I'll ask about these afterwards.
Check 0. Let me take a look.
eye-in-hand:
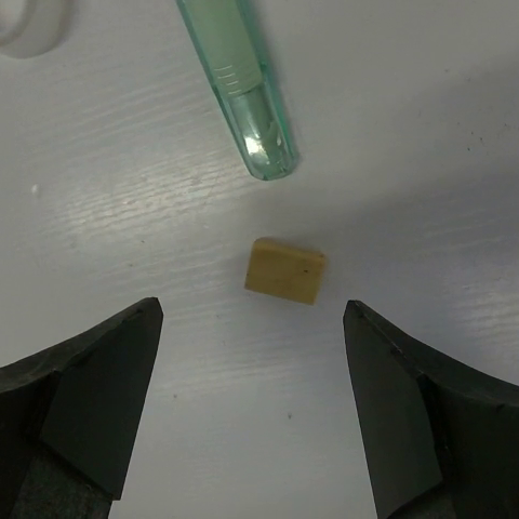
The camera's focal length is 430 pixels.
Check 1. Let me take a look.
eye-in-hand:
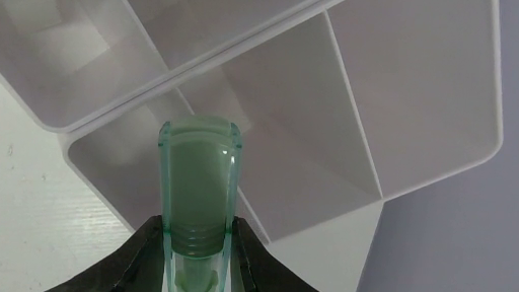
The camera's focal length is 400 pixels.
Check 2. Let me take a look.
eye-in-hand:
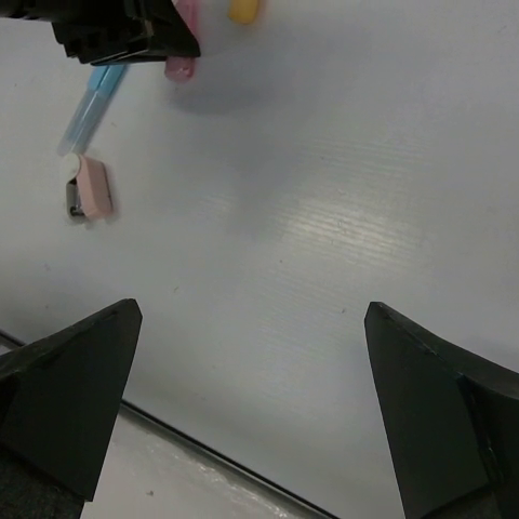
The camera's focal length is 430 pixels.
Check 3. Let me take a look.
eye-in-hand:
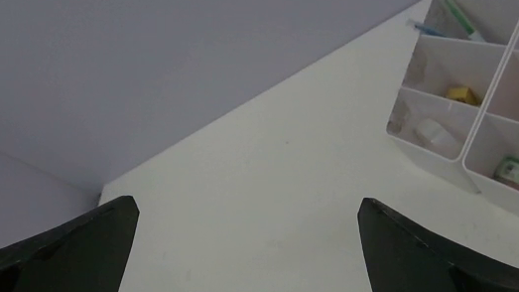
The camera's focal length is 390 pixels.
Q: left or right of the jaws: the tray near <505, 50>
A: Pretty sure it's right.
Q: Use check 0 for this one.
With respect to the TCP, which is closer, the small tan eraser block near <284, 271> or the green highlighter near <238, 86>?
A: The small tan eraser block is closer.
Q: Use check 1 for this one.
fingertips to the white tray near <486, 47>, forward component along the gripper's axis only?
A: Around 44 mm forward.
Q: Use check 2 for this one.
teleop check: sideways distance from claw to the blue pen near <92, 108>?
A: It comes to 166 mm left.
